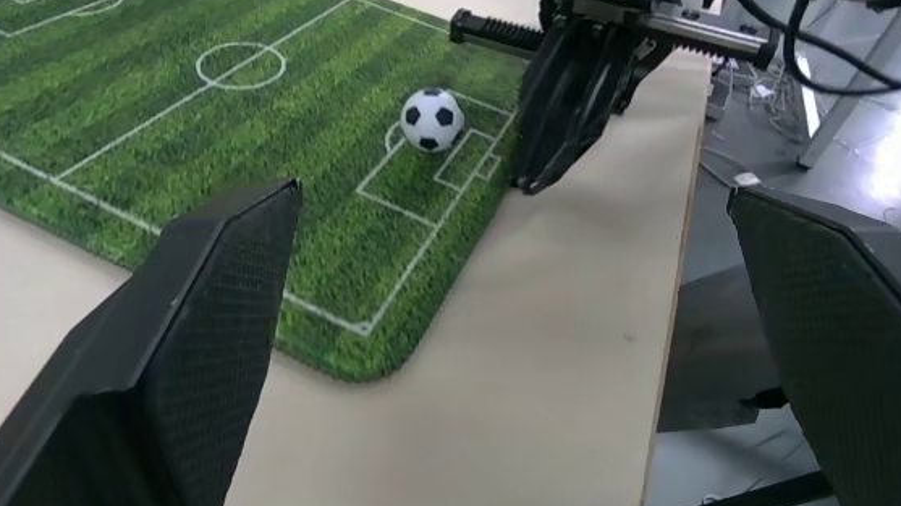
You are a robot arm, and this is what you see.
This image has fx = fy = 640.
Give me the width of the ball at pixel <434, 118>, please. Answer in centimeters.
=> 2.3 centimeters
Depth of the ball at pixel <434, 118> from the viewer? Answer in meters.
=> 0.230 meters
